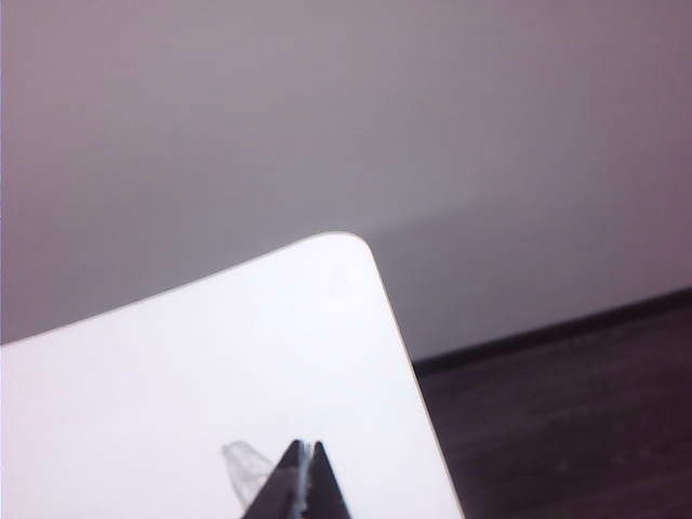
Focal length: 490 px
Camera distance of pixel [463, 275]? 97.2 centimetres
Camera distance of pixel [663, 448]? 108.2 centimetres
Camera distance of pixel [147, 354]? 42.0 centimetres
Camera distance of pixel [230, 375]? 38.0 centimetres
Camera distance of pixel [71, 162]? 69.1 centimetres
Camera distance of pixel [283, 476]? 8.4 centimetres
